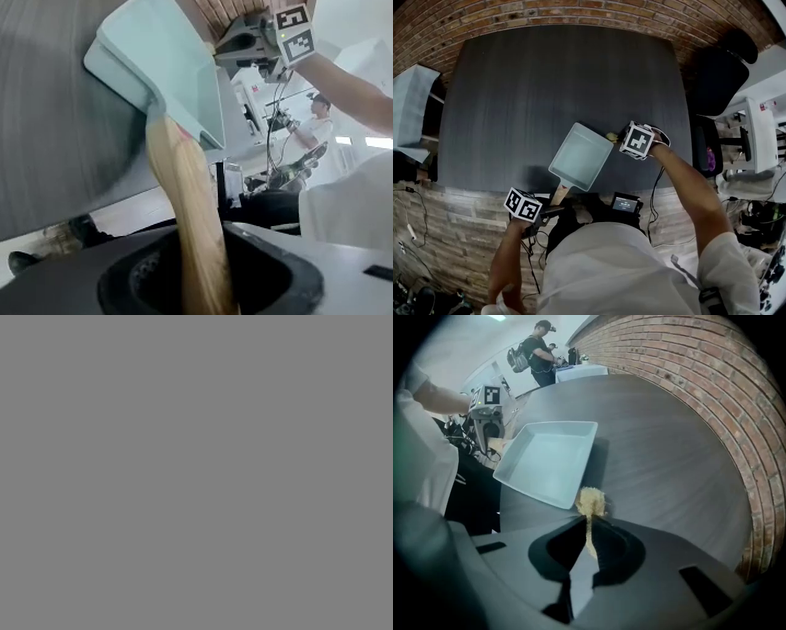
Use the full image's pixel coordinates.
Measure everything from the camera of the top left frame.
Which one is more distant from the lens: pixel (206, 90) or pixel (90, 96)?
pixel (206, 90)
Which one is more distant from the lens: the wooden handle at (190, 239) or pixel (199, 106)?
pixel (199, 106)
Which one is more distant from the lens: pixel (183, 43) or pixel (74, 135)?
pixel (183, 43)
